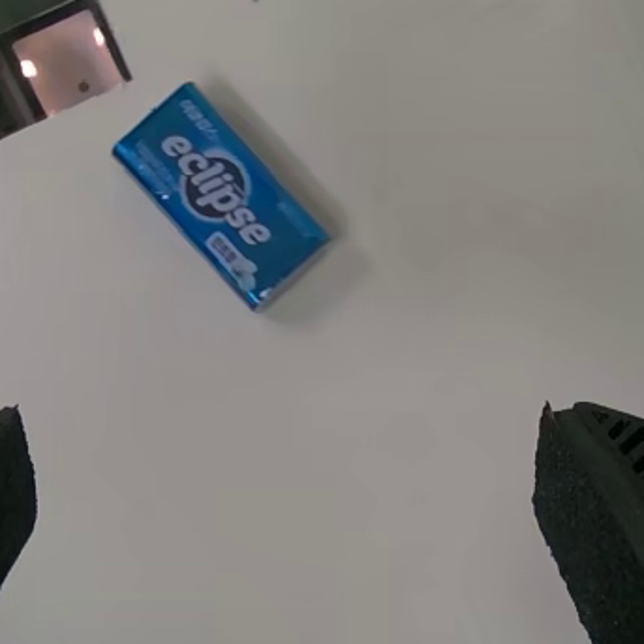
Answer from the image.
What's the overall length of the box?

3 in

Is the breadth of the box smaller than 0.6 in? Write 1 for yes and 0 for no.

0

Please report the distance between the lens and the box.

10 in

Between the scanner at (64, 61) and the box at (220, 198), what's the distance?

3 in

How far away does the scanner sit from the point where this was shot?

10 in

